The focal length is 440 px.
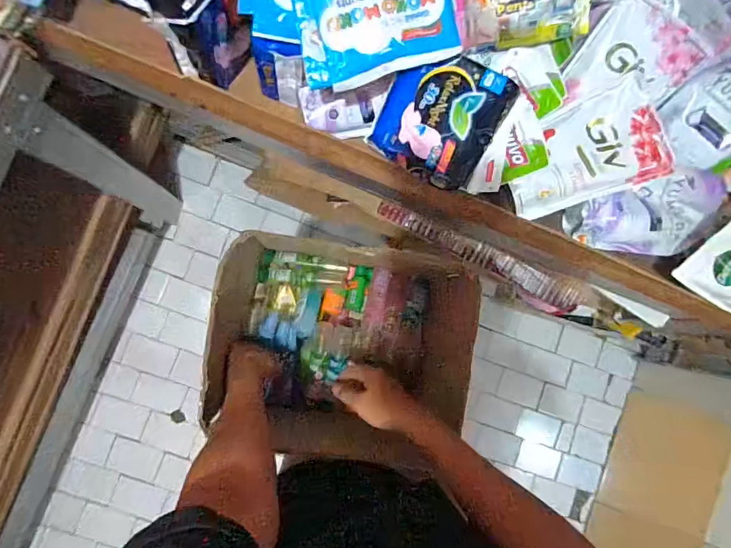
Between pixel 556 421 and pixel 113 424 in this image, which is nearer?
pixel 113 424

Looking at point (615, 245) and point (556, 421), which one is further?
point (556, 421)

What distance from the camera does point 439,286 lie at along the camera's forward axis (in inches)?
31.68

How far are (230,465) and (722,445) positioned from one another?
2.00 metres

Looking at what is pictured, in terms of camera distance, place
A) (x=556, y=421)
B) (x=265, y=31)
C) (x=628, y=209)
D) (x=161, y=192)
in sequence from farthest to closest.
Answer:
1. (x=556, y=421)
2. (x=161, y=192)
3. (x=628, y=209)
4. (x=265, y=31)

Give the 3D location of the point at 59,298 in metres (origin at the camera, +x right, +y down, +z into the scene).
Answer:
(-0.671, 0.055, 0.954)

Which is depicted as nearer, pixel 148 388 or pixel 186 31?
pixel 186 31

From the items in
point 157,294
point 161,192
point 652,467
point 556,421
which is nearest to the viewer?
point 161,192

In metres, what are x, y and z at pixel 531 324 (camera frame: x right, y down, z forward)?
(0.531, 0.163, 1.399)

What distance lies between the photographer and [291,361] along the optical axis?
0.77 m

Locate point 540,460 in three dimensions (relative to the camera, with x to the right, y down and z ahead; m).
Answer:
(0.564, 0.600, 1.407)

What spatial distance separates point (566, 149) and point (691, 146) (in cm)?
17.7

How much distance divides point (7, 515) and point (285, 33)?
1255 millimetres

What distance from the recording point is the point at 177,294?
132.0cm

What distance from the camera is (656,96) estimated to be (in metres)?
0.54

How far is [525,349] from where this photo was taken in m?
1.39

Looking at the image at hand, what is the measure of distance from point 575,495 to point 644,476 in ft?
2.74

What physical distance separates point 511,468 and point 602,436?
0.31 m

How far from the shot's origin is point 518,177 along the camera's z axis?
550 mm

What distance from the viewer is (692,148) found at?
0.57 metres

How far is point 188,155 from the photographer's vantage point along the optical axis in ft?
4.18

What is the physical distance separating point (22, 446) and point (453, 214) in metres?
1.09

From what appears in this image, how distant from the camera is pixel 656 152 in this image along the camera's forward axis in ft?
1.79
